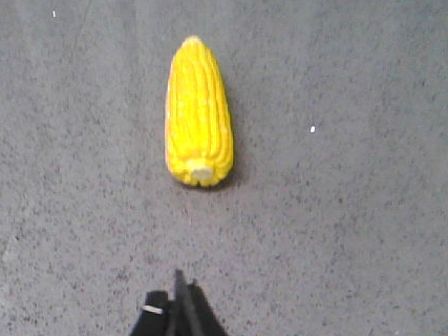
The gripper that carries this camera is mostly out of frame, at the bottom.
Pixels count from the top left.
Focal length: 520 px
Q: If we only count the gripper's forward direction, how far is the corn cob from the fingertips? Round it.
A: The forward distance from the fingertips along the gripper's pointing direction to the corn cob is 28 cm.
Q: Looking at the image, how far left or right of the fingertips is the corn cob? Round it.
A: The lateral shift required before the jaws line up with the corn cob is 2 cm right.
